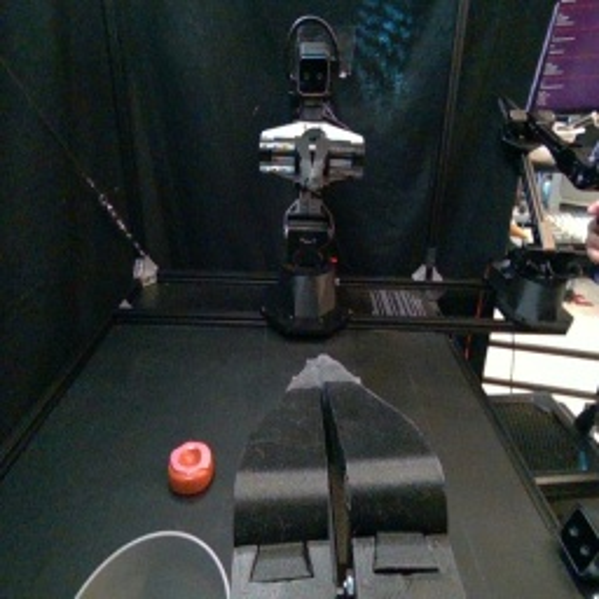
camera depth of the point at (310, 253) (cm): 78.3
